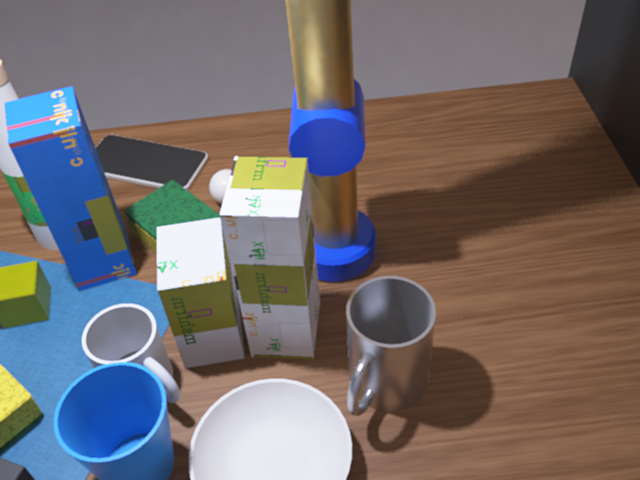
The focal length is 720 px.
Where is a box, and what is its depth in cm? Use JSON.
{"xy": [69, 186], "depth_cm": 68.7}
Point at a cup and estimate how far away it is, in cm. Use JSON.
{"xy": [117, 423], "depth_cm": 64.5}
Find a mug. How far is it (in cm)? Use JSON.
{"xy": [389, 364], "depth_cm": 61.0}
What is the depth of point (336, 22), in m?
0.57
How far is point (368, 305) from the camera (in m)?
0.66
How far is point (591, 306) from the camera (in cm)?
73.8
